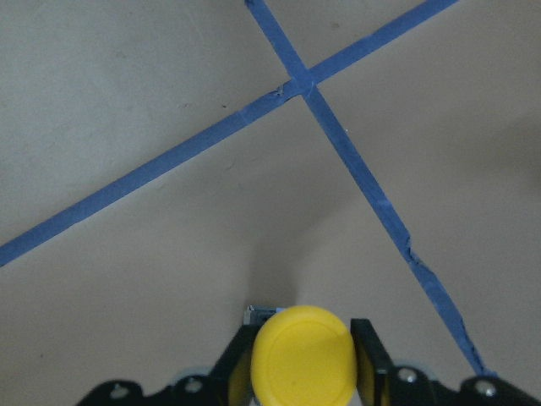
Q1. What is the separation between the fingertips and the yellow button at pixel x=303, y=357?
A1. About 2.3 centimeters from the yellow button at pixel x=303, y=357.

